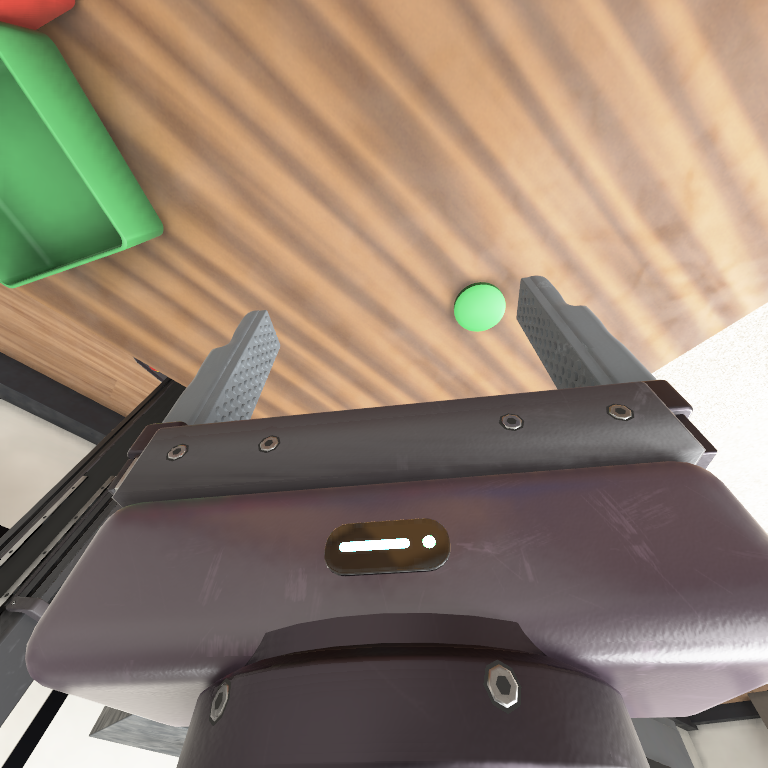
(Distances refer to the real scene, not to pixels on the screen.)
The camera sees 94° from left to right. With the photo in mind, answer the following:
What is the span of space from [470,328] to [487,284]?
0.135 feet

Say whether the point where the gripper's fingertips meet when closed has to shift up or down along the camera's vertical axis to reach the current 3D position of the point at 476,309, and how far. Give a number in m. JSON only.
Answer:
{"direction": "up", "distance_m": 0.033}

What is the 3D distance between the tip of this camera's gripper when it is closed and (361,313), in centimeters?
17.4

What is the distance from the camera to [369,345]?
34.9 cm

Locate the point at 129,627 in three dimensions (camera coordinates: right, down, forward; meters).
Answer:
(-0.036, 0.035, 0.050)

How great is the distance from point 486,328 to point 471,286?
0.042 meters

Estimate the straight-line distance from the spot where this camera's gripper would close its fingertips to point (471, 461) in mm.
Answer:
107

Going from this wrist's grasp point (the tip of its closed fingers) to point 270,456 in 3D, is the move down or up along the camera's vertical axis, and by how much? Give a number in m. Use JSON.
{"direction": "down", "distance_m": 0.047}

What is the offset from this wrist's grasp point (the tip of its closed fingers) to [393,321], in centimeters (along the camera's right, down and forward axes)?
(0.5, -2.7, 17.1)

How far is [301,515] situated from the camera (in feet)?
0.197

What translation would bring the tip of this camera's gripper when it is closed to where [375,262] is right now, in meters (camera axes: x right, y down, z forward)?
(-0.011, -0.072, 0.140)

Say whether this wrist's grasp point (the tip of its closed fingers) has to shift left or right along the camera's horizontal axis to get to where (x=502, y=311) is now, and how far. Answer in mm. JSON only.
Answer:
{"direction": "right", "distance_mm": 100}

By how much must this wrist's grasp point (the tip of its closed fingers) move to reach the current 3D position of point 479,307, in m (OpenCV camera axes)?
(0.079, -0.035, 0.147)

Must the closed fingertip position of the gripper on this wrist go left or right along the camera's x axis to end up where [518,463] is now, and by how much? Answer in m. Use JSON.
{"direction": "right", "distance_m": 0.020}

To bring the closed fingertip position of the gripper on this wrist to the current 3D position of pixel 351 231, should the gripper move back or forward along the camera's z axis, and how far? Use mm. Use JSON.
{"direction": "forward", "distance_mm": 127}

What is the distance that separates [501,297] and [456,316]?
1.60 inches

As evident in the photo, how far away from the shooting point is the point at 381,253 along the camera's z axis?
29.6 centimetres

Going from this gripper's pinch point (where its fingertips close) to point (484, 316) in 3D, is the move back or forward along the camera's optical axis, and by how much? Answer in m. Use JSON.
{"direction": "forward", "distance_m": 0.151}

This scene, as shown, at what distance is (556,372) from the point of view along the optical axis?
0.122 meters

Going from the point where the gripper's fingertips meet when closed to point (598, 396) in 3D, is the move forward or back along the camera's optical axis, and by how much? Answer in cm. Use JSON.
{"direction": "back", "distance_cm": 8.8}
